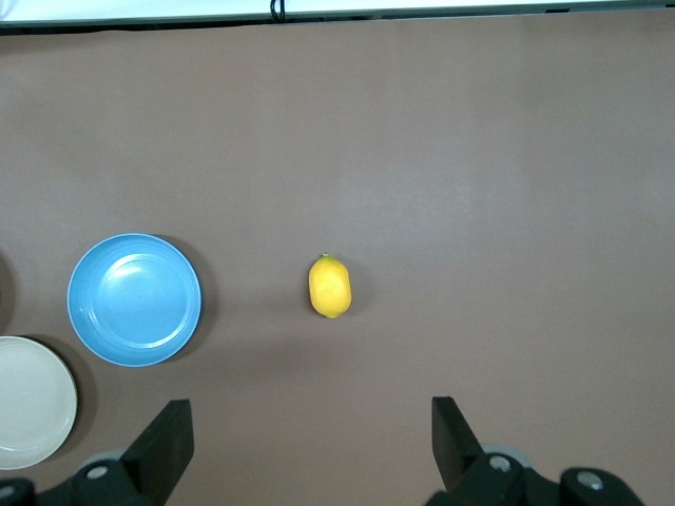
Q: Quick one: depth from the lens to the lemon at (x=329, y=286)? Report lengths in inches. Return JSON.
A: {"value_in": 22.1}
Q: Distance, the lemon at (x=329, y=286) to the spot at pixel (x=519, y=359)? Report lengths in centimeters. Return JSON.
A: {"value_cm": 32.0}
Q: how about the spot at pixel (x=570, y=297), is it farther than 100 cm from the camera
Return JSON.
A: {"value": false}
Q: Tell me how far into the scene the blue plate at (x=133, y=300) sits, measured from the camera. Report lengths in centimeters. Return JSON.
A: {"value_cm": 61.4}
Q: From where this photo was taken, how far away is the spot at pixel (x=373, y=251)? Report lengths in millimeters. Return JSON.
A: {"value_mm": 624}
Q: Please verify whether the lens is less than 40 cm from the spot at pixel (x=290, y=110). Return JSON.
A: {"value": false}
